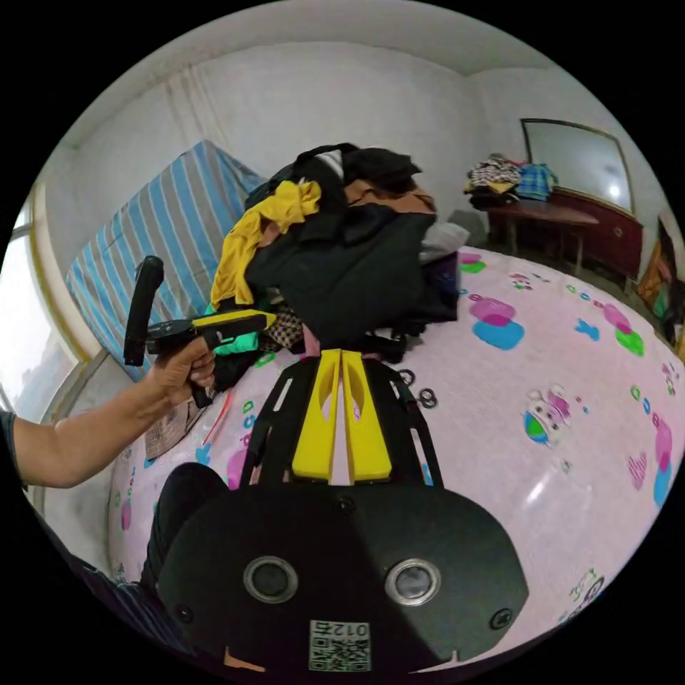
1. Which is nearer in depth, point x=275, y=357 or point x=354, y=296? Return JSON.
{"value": "point x=354, y=296"}
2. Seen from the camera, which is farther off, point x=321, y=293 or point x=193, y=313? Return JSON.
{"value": "point x=193, y=313"}
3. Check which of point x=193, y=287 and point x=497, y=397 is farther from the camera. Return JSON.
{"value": "point x=193, y=287"}
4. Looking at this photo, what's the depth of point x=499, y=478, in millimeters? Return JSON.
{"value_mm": 237}
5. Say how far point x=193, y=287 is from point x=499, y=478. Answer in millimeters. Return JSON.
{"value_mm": 1339}
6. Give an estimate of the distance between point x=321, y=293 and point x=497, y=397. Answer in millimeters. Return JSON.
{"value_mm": 444}
